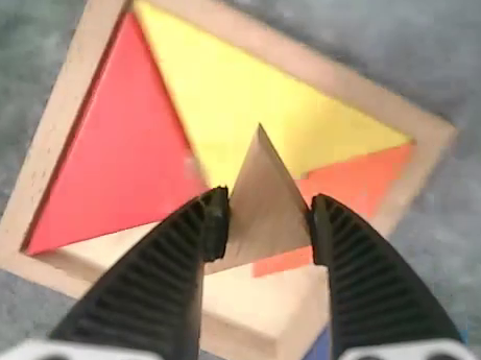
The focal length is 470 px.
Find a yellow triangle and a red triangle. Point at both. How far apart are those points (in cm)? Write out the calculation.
Yellow triangle: at (224, 90), depth ≈ 15.3 cm
Red triangle: at (127, 171), depth ≈ 16.2 cm
Offset in the image plane ≈ 4.4 cm
Depth offset = 16.2 - 15.3 = 0.9 cm
Straight-line distance = √(offset in the image plane² + depth offset²) = √(4.4² + 0.9²) = 4.5 cm
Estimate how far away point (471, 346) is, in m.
0.197
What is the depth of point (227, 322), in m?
0.186
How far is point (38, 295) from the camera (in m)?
0.190
